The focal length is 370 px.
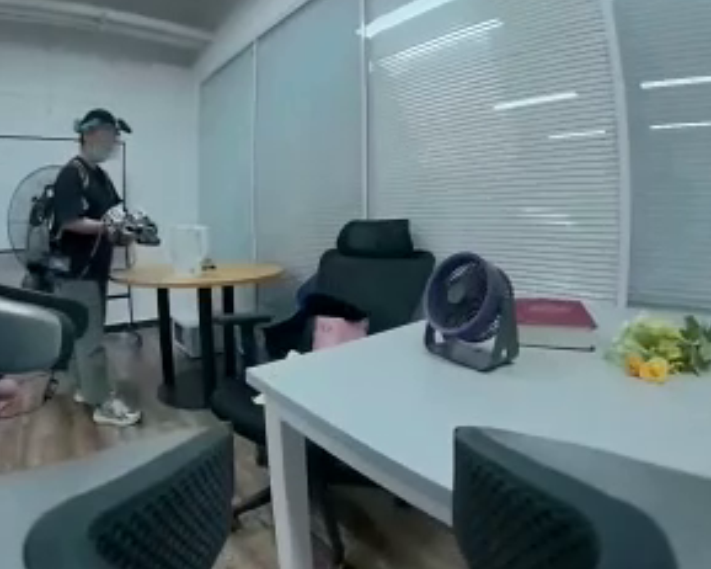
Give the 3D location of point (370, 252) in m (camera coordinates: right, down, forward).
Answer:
(0.064, -0.135, 1.575)

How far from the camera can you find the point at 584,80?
1.021 metres

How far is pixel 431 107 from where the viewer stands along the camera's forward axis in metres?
1.451

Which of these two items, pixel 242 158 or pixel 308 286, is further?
pixel 242 158

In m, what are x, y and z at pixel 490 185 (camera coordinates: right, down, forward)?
(0.510, -0.362, 1.324)

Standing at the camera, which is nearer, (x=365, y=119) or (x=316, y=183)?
(x=365, y=119)

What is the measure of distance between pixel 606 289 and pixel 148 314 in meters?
3.617

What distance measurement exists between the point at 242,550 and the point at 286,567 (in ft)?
1.689

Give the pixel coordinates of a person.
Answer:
[92, 242]

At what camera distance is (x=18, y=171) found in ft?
8.000

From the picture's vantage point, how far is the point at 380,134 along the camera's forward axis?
65.56 inches

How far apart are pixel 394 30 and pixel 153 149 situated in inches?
103.98

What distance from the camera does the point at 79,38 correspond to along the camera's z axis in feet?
8.436

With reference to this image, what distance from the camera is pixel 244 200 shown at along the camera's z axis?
8.670 feet

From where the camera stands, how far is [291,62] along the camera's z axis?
2.089 m

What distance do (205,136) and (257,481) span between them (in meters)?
2.925

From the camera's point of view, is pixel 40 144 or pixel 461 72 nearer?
pixel 461 72

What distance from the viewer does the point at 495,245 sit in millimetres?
1342
